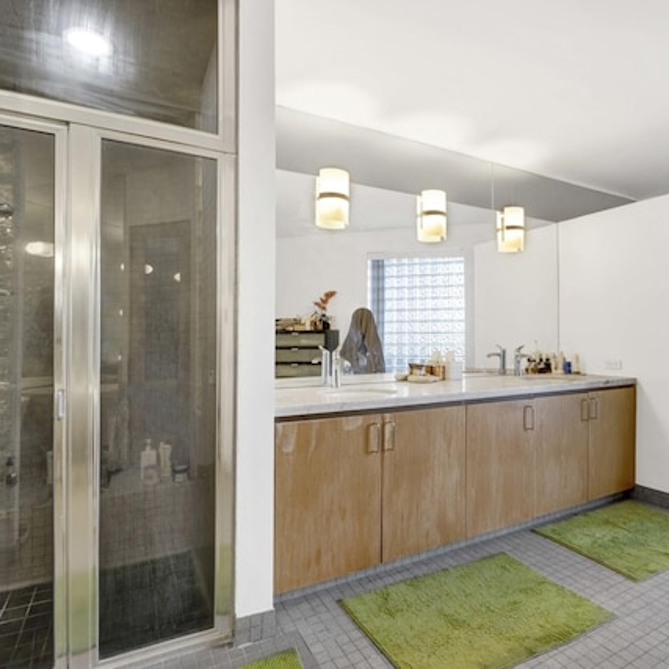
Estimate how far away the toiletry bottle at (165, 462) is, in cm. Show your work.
Endpoints: (164, 441), (164, 479)
Physical size ≈ 14.8 cm
Apparent size = 479 − 441 = 38 px
Focal length ≈ 450 px
Distance = focal length × physical size ÷ apparent size = 450 × 14.8 ÷ 38 = 175.3 cm
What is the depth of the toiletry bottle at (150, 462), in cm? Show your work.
Endpoints: (147, 439), (149, 484)
Physical size ≈ 17.6 cm
Apparent size = √((149 − 147)² + (484 − 439)²) = 45 px
Distance = focal length × physical size ÷ apparent size = 450 × 17.6 ÷ 45 = 176.0 cm
